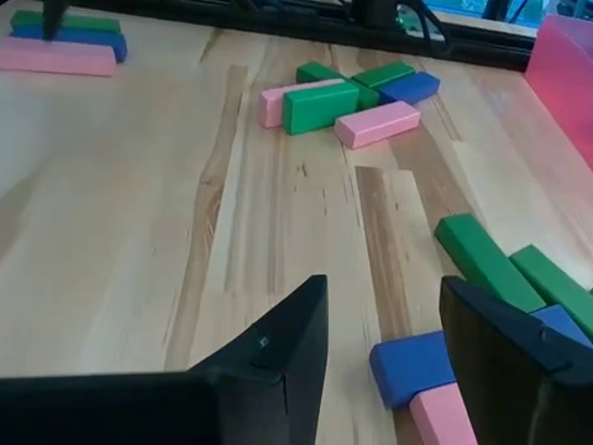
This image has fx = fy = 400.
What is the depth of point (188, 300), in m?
0.193
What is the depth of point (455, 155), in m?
0.330
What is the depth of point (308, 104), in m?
0.295
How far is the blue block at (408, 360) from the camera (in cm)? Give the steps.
True size ≈ 2.4 cm
Endpoints: (403, 338), (417, 393)
Size in pixels = √((417 - 403)² + (393 - 338)²) = 57 px
Distance = focal length × true size / size in pixels = 400 × 2.4 / 57 = 16.8 cm
